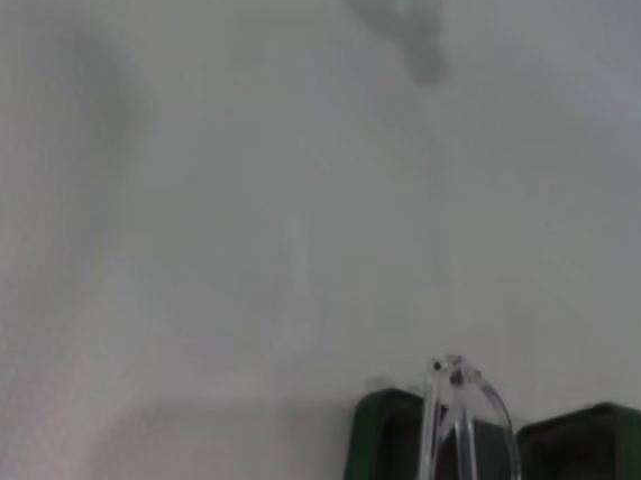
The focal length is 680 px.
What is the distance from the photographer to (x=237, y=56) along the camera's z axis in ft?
0.846

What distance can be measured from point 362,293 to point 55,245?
0.110m

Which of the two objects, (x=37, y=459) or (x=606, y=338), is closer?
(x=37, y=459)

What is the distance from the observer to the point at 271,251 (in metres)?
0.239

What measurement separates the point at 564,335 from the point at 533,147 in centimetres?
9.5

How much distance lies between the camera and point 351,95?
0.931ft

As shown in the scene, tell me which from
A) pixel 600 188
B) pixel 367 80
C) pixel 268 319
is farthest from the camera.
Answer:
pixel 600 188

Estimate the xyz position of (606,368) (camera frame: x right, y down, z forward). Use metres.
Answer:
(0.133, 0.060, 0.319)

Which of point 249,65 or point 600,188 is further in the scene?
point 600,188

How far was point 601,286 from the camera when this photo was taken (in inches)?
13.20

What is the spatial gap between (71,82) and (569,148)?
0.824ft

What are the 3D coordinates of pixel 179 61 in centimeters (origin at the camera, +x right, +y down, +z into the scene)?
(-5.0, -6.4, 24.3)

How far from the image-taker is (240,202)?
0.238 meters

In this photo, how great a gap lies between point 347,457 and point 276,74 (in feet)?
0.474

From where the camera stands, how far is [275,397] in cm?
22.3

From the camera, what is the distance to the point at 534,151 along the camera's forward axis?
13.41 inches

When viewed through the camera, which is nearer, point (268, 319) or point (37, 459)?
point (37, 459)

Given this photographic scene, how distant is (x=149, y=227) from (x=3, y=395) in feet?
0.214

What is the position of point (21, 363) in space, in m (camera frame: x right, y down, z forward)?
(-0.081, 0.034, 0.185)

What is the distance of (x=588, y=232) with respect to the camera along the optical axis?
1.129 ft

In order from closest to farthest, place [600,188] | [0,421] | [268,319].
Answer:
[0,421]
[268,319]
[600,188]

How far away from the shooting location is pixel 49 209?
0.203 meters

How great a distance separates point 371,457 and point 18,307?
11.6 cm
